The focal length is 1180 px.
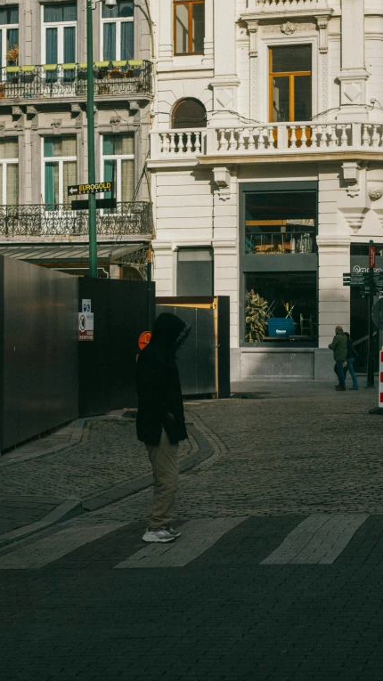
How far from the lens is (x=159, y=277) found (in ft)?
115

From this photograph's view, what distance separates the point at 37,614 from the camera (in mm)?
6872

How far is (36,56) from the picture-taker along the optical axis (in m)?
35.4

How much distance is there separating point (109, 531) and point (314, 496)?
8.47 ft

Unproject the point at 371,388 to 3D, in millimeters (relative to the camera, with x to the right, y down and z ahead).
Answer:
(4688, 1250, 30548)

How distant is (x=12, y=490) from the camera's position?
12.0 metres

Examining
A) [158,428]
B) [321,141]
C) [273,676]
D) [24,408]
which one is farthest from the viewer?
[321,141]

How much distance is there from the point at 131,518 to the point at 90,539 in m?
1.26

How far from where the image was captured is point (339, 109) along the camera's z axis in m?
33.2

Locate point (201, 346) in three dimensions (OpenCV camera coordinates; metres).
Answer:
(0.23, 0.14, 26.23)

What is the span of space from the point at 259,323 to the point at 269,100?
21.3 ft

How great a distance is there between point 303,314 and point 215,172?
4.81 meters

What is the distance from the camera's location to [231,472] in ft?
46.3

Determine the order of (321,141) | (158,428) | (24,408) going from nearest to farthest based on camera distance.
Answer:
1. (158,428)
2. (24,408)
3. (321,141)

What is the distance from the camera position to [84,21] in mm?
35068

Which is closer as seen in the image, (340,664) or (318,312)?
(340,664)

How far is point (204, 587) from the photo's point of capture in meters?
7.43

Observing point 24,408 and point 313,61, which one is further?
point 313,61

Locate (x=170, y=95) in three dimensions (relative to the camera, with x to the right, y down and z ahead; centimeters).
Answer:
(-62, -727, 3493)

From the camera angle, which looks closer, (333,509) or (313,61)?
(333,509)

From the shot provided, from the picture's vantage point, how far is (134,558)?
28.3 feet

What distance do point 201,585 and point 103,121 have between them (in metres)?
29.0

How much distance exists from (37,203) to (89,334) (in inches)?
648
